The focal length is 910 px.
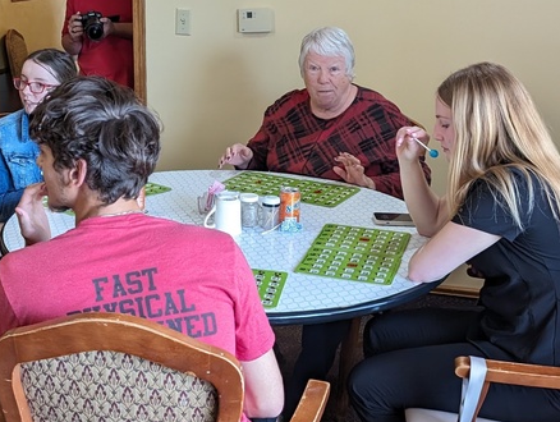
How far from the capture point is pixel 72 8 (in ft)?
13.8

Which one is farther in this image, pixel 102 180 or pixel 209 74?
pixel 209 74

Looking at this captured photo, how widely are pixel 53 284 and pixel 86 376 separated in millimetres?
154

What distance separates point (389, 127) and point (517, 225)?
1.13m

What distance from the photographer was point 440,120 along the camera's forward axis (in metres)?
2.18

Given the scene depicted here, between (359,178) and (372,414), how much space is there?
3.39ft

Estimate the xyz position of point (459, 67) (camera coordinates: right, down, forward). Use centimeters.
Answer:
(68, -56, 363)

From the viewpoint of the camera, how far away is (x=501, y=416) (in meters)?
2.02

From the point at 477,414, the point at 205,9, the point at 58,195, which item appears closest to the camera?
the point at 58,195

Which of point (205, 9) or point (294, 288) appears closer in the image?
point (294, 288)

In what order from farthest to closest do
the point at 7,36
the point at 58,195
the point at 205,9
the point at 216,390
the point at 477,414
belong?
the point at 7,36, the point at 205,9, the point at 477,414, the point at 58,195, the point at 216,390

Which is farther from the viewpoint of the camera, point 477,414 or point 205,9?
point 205,9

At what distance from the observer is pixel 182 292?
4.55 ft

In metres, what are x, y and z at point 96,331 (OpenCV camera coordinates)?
(-0.25, 0.17, 1.24)

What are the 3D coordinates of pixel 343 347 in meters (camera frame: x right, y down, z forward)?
(0.19, 0.42, 2.89)

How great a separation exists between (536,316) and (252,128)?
2.03 meters

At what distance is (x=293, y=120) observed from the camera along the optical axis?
3.16 meters

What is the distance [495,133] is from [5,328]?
117 cm

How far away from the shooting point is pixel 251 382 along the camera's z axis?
155cm

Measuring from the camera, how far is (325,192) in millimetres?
2809

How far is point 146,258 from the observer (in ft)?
4.54

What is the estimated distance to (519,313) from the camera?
2073 millimetres

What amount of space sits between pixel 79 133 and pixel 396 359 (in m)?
0.98
